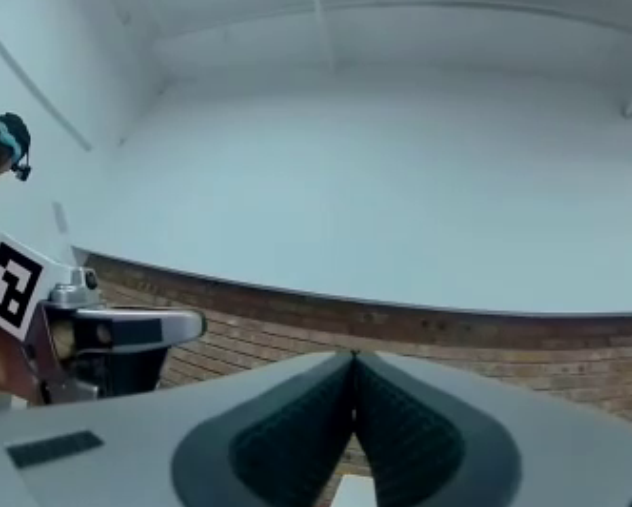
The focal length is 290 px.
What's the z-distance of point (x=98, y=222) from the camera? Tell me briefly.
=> Along the camera's viewing axis, point (x=98, y=222) is 188 centimetres out.
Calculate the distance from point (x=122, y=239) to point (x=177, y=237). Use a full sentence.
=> The segment joining point (x=122, y=239) and point (x=177, y=237) has a length of 48 centimetres.
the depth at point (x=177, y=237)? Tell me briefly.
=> Point (x=177, y=237) sits 162 centimetres from the camera.
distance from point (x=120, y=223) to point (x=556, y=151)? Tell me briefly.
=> Point (x=120, y=223) and point (x=556, y=151) sit about 280 centimetres from each other.
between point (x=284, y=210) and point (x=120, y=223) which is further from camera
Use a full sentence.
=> In terms of distance to the camera, between point (x=284, y=210) and point (x=120, y=223) the larger belongs to point (x=120, y=223).
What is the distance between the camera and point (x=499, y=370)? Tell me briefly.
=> Point (x=499, y=370) lies at roughly 108 centimetres from the camera.
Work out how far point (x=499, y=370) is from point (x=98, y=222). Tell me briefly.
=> The estimated distance from point (x=98, y=222) to point (x=499, y=370) is 262 centimetres.
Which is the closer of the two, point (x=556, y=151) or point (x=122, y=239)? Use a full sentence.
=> Of point (x=556, y=151) and point (x=122, y=239), the one in front from the camera's view is point (x=556, y=151).
